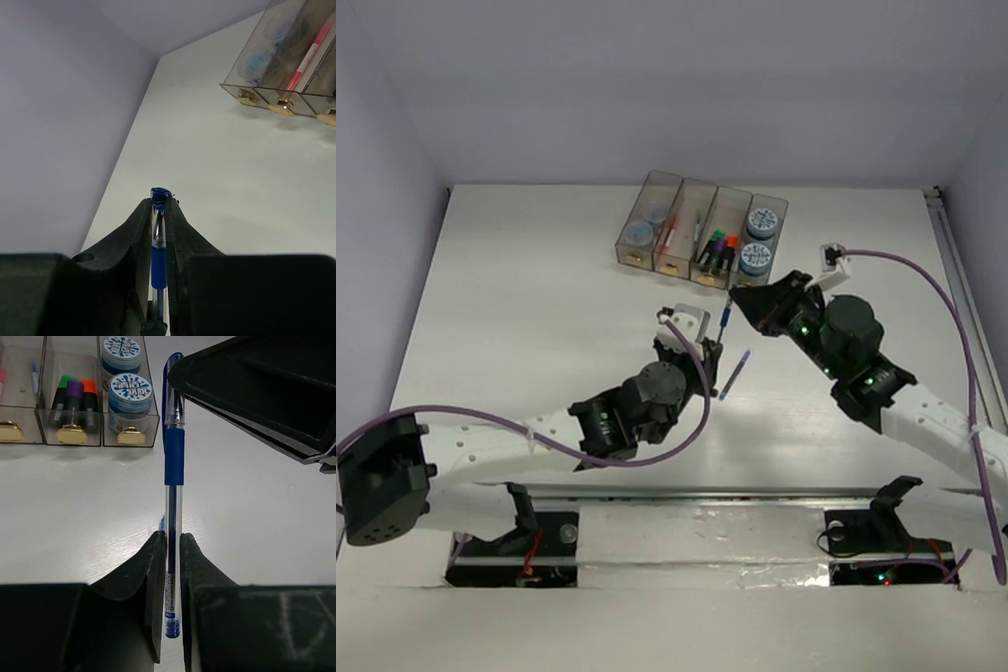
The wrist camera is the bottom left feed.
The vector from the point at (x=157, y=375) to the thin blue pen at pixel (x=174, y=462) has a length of 45.4cm.
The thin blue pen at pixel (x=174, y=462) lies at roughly 14.3cm from the camera.
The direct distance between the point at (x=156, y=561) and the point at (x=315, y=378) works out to 9.9cm.
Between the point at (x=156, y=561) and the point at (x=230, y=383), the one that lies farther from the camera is the point at (x=230, y=383).
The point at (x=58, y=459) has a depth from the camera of 39.6cm.
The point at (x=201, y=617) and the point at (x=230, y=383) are 11.9cm apart.
